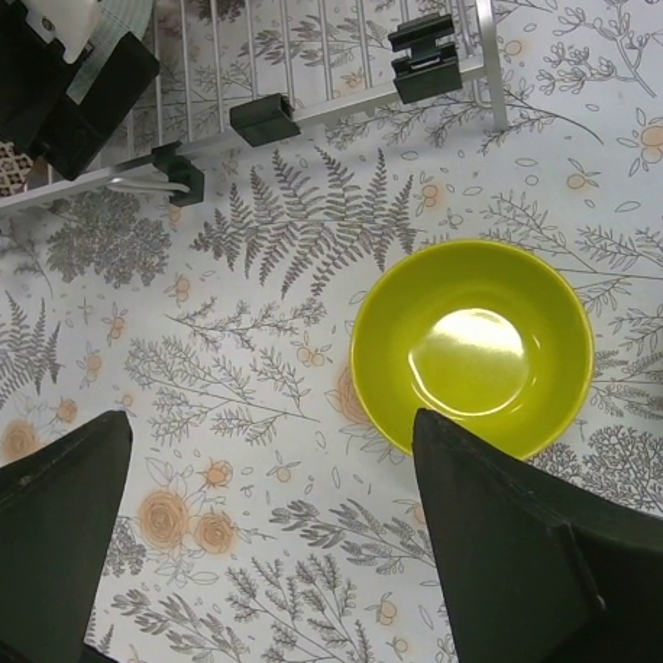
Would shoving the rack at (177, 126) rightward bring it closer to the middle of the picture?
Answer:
yes
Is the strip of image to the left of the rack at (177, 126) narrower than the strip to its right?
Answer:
yes
